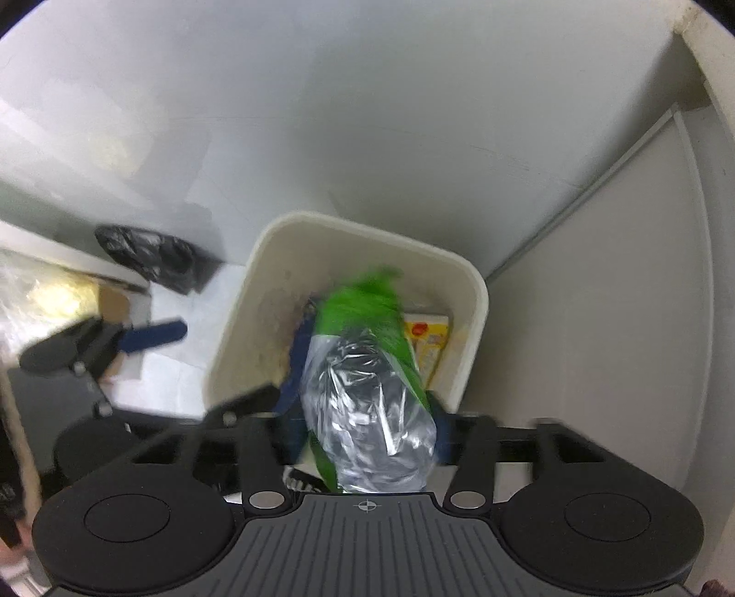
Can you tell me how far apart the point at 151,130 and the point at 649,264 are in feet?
1.085

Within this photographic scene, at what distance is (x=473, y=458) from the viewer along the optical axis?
73mm

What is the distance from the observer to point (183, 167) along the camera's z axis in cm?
24.6

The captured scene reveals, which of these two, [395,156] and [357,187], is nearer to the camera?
[395,156]

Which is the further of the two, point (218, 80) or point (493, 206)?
point (493, 206)

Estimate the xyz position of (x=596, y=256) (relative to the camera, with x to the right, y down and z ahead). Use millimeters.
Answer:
(147, -40, 187)

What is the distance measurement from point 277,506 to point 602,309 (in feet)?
0.674

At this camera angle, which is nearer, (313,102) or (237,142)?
(313,102)

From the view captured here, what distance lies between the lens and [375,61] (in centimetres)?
11.9

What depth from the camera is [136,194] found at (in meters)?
0.306

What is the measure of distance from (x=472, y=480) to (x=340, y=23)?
0.158 metres

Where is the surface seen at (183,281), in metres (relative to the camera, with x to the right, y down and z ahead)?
(-0.426, -0.083, 0.701)

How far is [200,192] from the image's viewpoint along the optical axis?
11.55 inches

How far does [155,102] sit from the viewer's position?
0.515 feet

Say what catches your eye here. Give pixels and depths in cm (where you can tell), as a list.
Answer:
- black plastic bag (147, 257): 61.1 cm
- brown cardboard box (110, 299)
- green packet (368, 312)

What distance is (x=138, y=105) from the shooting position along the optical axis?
0.159 meters

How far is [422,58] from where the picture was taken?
0.367 ft

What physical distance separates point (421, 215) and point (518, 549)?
255 millimetres
